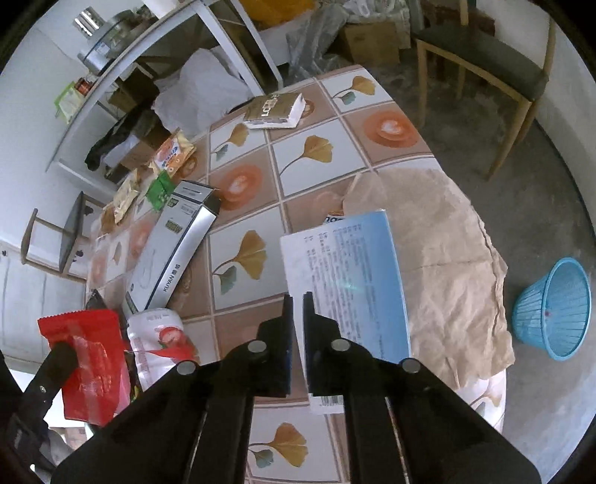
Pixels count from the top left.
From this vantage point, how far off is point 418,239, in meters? 0.174 m.
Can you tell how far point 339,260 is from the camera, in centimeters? 13.4 cm.
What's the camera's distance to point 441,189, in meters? 0.185 m.
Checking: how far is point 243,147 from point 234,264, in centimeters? 16.7 cm.
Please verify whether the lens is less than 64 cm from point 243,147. Yes.
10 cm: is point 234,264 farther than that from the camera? Yes.
